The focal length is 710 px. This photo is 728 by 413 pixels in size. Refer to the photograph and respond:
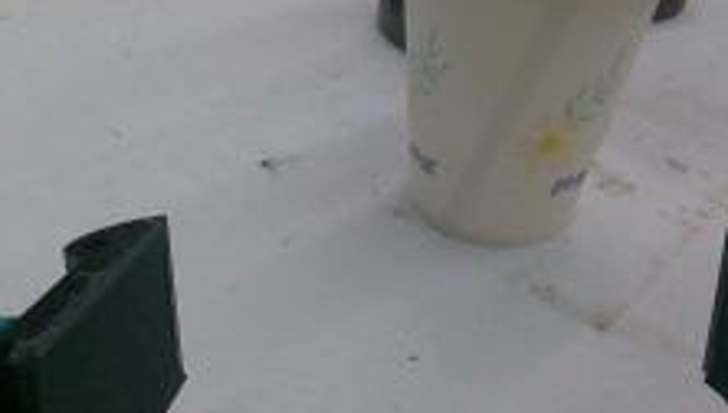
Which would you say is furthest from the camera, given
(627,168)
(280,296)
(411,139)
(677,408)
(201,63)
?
(201,63)

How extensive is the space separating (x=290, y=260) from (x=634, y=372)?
9.5 centimetres

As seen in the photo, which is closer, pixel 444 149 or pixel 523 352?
pixel 523 352

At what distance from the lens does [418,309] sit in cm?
18.6

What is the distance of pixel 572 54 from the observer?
0.174 m

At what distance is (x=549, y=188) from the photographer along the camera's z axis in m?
0.201

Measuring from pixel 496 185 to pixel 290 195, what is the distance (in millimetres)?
68

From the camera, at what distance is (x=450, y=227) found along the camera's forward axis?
21.4cm

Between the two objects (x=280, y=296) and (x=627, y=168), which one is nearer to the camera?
(x=280, y=296)

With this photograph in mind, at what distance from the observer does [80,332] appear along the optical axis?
0.076m

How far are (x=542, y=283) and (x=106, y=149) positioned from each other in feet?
0.497

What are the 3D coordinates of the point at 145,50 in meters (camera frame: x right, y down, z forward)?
(-0.095, -0.068, 0.318)

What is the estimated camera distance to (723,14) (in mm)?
403

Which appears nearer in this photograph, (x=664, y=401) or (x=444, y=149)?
(x=664, y=401)

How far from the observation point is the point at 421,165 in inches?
8.37

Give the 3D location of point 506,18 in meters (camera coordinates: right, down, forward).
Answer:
(0.034, -0.044, 0.170)

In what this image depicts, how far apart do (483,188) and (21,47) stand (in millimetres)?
222

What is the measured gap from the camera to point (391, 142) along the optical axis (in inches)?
10.26

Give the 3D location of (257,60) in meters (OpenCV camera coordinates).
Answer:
(-0.046, -0.063, 0.315)

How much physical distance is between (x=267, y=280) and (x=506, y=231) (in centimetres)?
7.1

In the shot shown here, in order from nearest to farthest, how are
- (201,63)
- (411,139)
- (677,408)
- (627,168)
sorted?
(677,408), (411,139), (627,168), (201,63)

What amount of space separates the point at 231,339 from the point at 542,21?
0.349 feet

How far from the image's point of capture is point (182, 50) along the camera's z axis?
32.0 centimetres
